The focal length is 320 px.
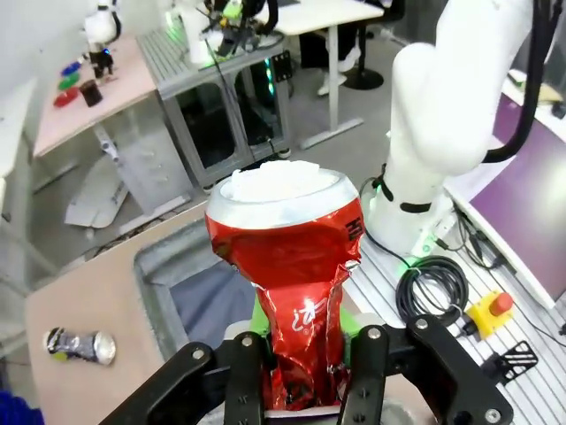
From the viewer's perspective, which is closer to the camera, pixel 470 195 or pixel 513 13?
pixel 513 13

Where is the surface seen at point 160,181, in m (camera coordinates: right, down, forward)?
(-0.669, -0.192, 1.655)

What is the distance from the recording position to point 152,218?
5.607ft

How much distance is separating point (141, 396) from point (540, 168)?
86.5 cm

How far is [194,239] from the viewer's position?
0.503 meters

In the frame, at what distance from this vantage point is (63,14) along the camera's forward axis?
179.1cm

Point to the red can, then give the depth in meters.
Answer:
[296,257], 0.100 meters

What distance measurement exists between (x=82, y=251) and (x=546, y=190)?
2.121 meters

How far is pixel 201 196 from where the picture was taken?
1784mm

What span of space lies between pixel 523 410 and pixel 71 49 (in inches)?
132.89

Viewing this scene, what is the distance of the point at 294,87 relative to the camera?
2.392 meters

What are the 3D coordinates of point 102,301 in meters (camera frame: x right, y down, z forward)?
(-0.334, 0.155, 0.513)

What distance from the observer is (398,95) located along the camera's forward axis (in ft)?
1.404

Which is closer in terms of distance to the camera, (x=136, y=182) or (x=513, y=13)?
(x=513, y=13)

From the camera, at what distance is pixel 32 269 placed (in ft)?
5.312

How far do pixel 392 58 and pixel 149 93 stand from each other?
2.318 meters

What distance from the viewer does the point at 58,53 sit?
6.601 feet

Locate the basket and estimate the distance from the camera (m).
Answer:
(164, 266), 0.502 m

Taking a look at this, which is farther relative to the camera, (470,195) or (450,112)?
(470,195)
